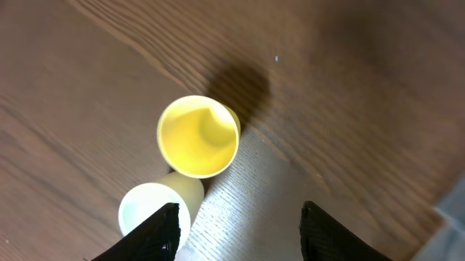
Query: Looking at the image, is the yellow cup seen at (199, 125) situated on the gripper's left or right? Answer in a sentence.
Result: To line up with the yellow cup seen at (199, 125), the gripper must shift left.
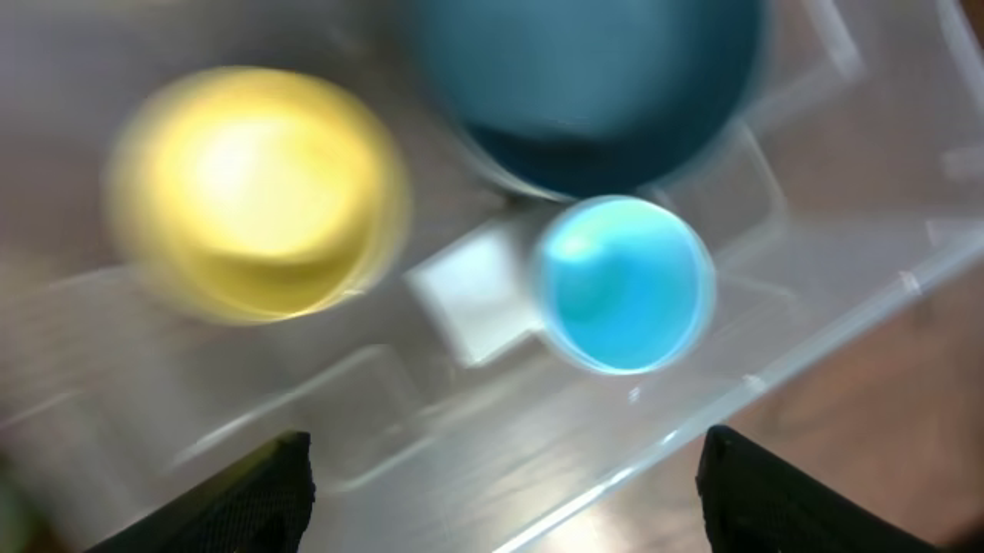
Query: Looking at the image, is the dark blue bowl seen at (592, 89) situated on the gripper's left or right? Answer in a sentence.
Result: To line up with the dark blue bowl seen at (592, 89), the gripper must shift right.
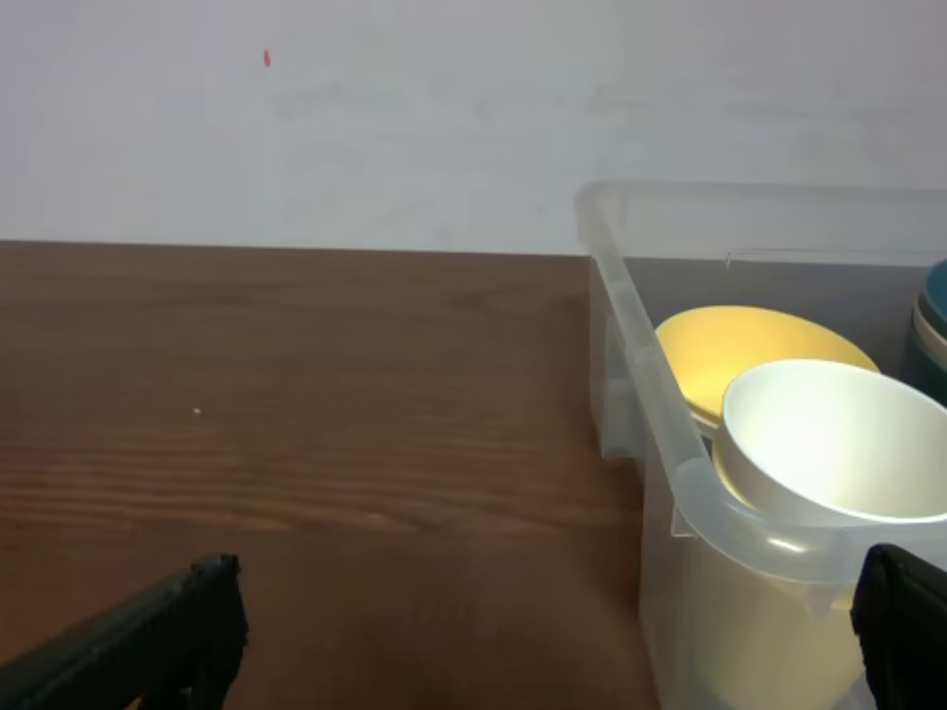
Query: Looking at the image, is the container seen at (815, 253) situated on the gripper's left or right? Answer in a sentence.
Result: To line up with the container seen at (815, 253), the gripper must shift right.
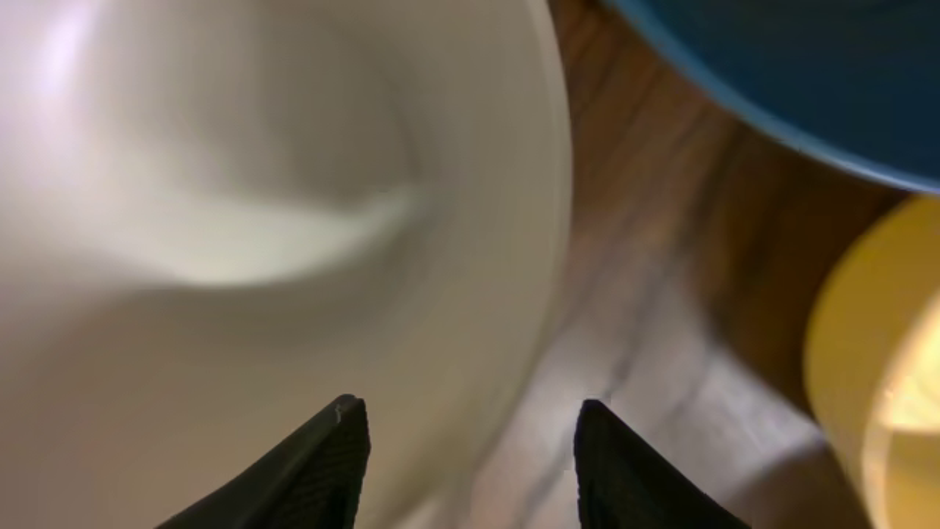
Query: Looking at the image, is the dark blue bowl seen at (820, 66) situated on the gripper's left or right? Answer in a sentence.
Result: To line up with the dark blue bowl seen at (820, 66), the gripper must shift right.
